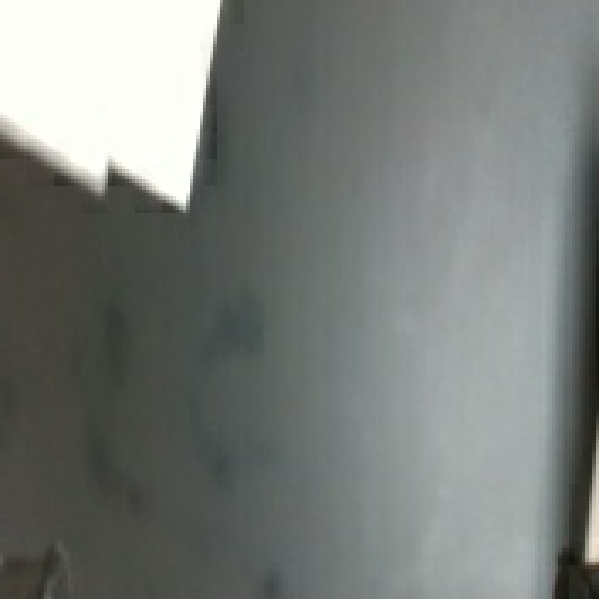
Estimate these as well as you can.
<question>Depth of point (566,143) from the viewer, in centimeters? A rough figure will do.</question>
<answer>about 17 centimetres</answer>
<question>please estimate depth for point (299,59)
Give it in centimeters. A rough figure will do.</question>
<answer>about 16 centimetres</answer>
<question>How much distance separates the camera from point (563,245), in centimeters? A rough figure will do.</question>
<answer>about 18 centimetres</answer>
<question>How far from the camera would you say point (563,62) is, in centimeters? A rough figure will do.</question>
<answer>about 17 centimetres</answer>
<question>Estimate the distance between the camera and point (8,204). Give it in centimeters. A rough figure will do.</question>
<answer>about 16 centimetres</answer>
